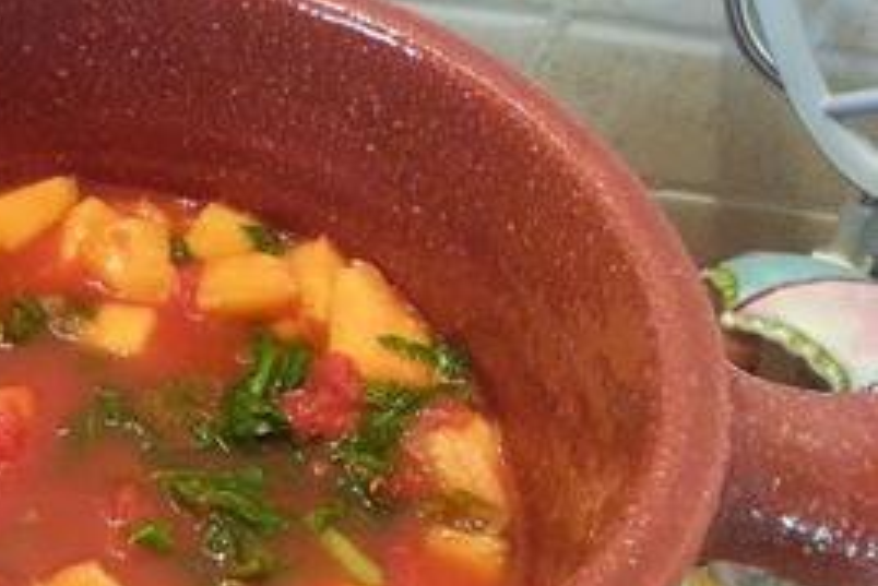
depth of the green spinach leaf @ (263, 391)
Answer:
Approximately 0.584 m.
Report the point-to-point distance between the spot at pixel (352, 479) and the green spinach leaf @ (263, 391).
Answer:
Approximately 0.027 m.
depth of the spot at pixel (430, 289)
Answer:
Approximately 0.598 m.
Range to the spot at pixel (14, 263)?
Answer:
Approximately 0.610 m.
Compared to the spot at pixel (352, 479), how much farther from the lens is the spot at pixel (722, 126)?
Answer:
Approximately 0.112 m.
Let me check the distance from the spot at pixel (14, 263) to the spot at pixel (430, 289).
Answer:
Approximately 0.089 m.
